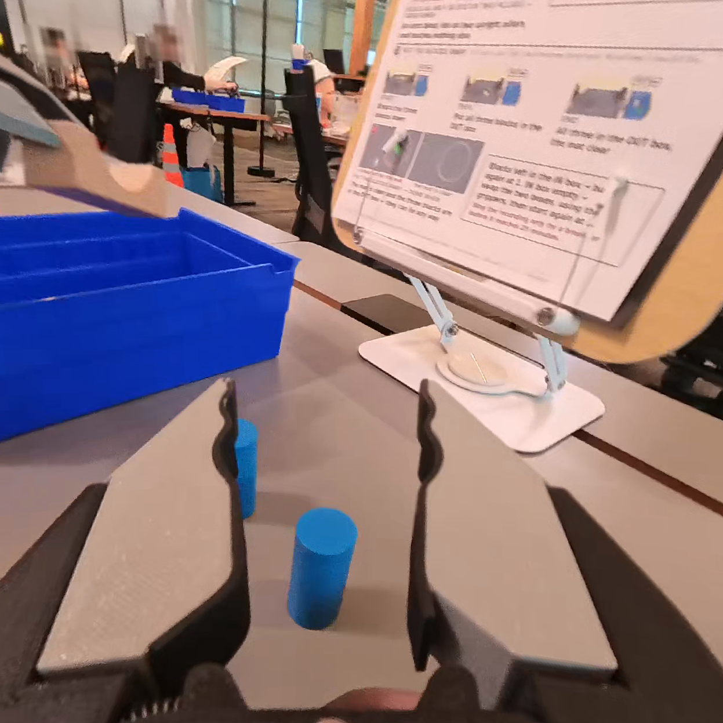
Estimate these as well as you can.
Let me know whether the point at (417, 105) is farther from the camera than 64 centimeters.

No

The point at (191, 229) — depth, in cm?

54.9

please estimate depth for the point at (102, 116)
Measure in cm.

418.3

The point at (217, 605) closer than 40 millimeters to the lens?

No

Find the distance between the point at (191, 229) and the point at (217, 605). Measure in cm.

54.9

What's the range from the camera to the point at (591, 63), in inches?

13.3

